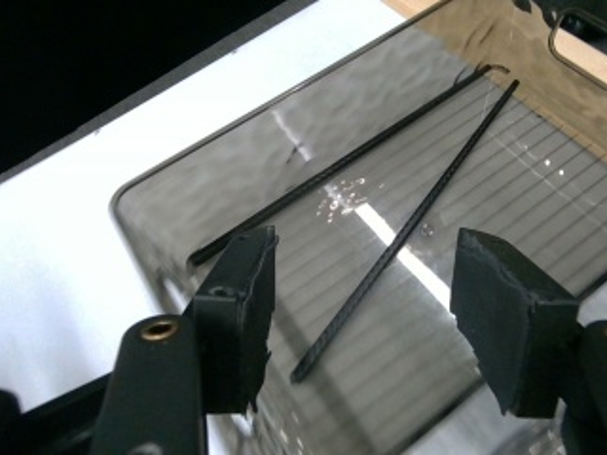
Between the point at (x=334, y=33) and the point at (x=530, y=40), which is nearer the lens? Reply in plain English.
The point at (x=530, y=40) and the point at (x=334, y=33) differ in depth, and the closer of them is the point at (x=530, y=40).
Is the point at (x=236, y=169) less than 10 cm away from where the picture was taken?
No
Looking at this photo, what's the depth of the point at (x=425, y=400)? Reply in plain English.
The depth of the point at (x=425, y=400) is 19.8 cm.
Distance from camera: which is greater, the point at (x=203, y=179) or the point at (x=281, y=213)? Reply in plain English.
Between the point at (x=203, y=179) and the point at (x=281, y=213), the one lying at greater depth is the point at (x=281, y=213).
